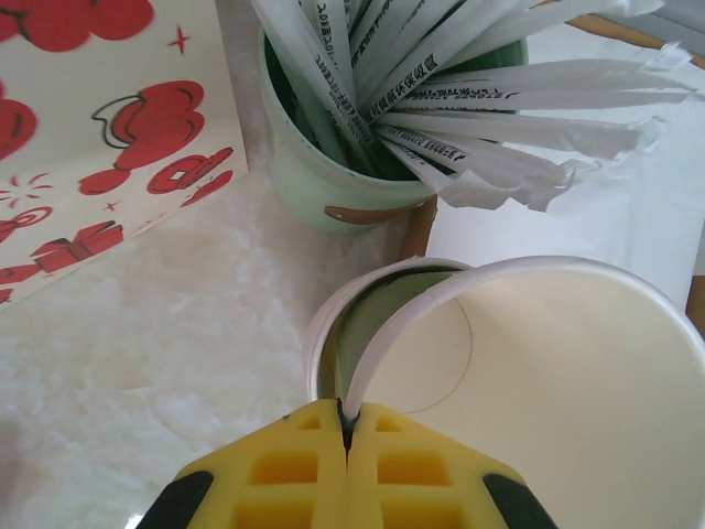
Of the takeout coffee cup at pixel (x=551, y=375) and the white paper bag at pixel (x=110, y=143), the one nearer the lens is the takeout coffee cup.
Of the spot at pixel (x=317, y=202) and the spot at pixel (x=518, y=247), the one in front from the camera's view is the spot at pixel (x=317, y=202).
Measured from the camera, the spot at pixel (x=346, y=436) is 76 millimetres away.
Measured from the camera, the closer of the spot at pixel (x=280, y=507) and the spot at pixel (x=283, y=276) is the spot at pixel (x=280, y=507).
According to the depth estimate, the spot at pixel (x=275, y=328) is 304 millimetres from the camera.
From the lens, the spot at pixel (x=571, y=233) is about 292 millimetres away.
